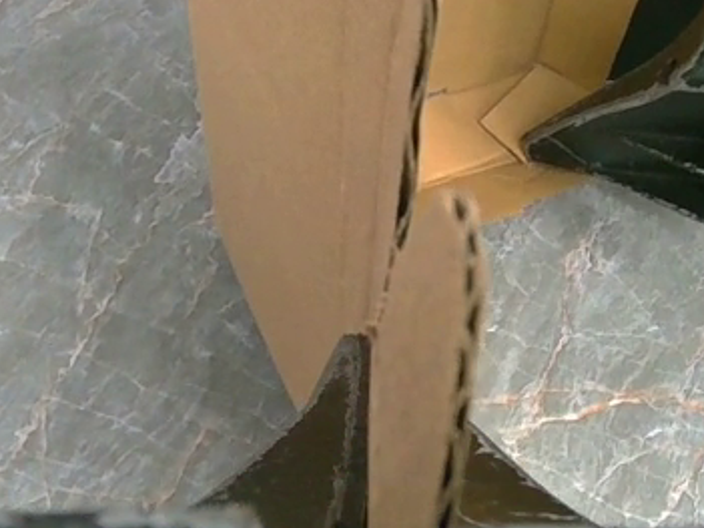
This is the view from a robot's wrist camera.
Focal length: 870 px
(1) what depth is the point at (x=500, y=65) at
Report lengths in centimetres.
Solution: 31.9 cm.
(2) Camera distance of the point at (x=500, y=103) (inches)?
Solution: 12.7 in.
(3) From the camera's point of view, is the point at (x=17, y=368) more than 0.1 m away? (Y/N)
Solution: Y.
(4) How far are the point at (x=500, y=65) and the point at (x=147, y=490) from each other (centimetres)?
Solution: 19.2 cm.
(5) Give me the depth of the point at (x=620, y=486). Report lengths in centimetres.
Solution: 29.5 cm.
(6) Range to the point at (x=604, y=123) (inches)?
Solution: 11.1 in.
